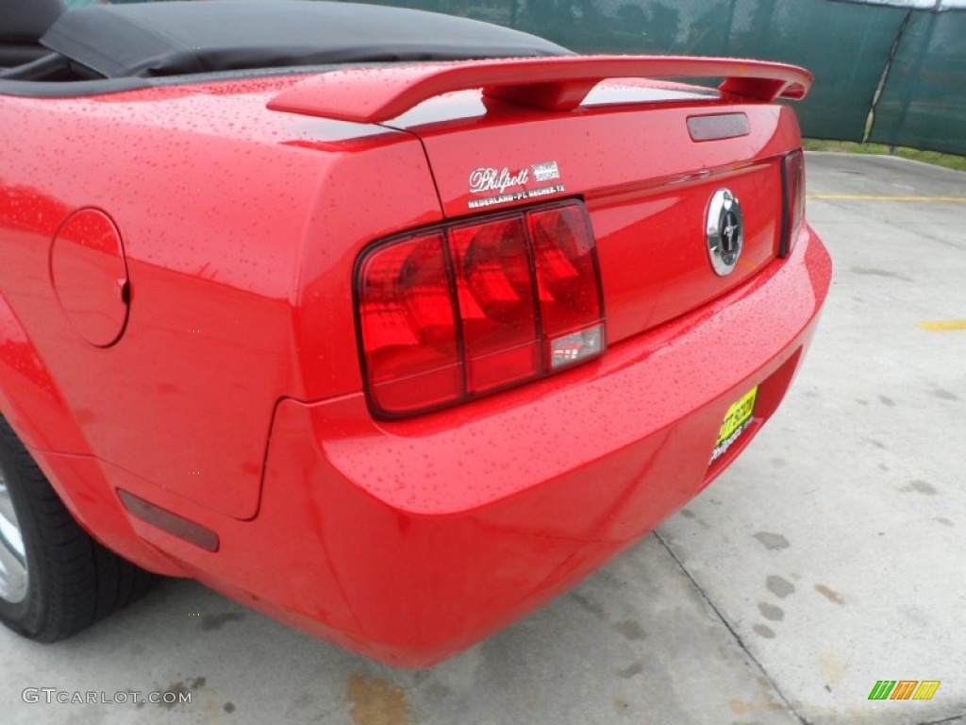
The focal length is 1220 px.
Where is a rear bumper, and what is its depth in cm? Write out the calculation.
Position in the image: (505, 480)
Opposite edges: (234, 596), (813, 329)
Span in pixels = sqrt((813 - 234)^2 + (596 - 329)^2) = 638 px
True span: about 128.5 cm
Distance from the camera = focal length * true span / span in pixels = 1220 * 128.5 / 638 = 245.7 cm
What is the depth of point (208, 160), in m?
2.38
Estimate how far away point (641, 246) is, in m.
2.71
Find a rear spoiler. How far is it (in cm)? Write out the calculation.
Position in the image: (524, 82)
Opposite edges: (269, 102), (806, 71)
Span in pixels = sqrt((806 - 269)^2 + (102 - 71)^2) = 538 px
True span: about 105.7 cm
Distance from the camera = focal length * true span / span in pixels = 1220 * 105.7 / 538 = 239.7 cm
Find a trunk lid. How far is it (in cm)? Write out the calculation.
Position in the image: (623, 181)
Opposite edges: (391, 123), (779, 215)
Span in pixels = sqrt((779 - 391)^2 + (215 - 123)^2) = 399 px
True span: about 89.4 cm
Distance from the camera = focal length * true span / span in pixels = 1220 * 89.4 / 399 = 273.4 cm
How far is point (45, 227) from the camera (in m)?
2.57
